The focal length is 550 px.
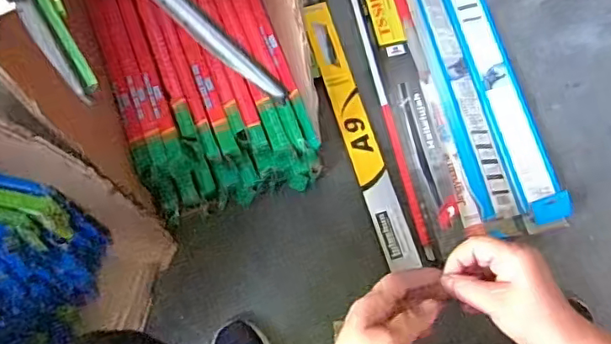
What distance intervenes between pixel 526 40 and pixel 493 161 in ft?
0.88

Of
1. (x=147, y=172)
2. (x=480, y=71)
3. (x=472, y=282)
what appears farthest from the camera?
(x=480, y=71)

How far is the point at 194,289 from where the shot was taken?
882 mm

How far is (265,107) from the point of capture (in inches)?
34.02

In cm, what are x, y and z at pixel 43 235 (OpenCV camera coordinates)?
(-34.4, 8.6, 76.4)

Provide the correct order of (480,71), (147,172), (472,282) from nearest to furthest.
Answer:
(472,282)
(147,172)
(480,71)

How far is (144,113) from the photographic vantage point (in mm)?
885

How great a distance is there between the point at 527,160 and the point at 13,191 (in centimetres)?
75.1

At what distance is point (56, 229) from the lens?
75.3 cm

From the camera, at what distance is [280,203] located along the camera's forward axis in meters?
0.94

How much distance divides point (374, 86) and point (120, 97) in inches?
16.29

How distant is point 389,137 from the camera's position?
934 mm

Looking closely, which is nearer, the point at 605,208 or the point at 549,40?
the point at 605,208

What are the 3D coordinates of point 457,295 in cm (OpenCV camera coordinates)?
(11.8, 9.6, 41.5)

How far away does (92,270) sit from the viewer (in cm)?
86.6

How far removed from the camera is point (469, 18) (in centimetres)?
99.8

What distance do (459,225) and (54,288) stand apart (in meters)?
0.60

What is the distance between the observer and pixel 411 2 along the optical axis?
100.4 cm

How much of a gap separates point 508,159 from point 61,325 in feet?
2.42

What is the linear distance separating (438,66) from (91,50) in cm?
56.9

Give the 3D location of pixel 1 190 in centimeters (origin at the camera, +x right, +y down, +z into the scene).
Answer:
(-37.6, 2.5, 72.7)

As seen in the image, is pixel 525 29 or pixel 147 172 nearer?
pixel 147 172

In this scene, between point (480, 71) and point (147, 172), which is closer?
point (147, 172)
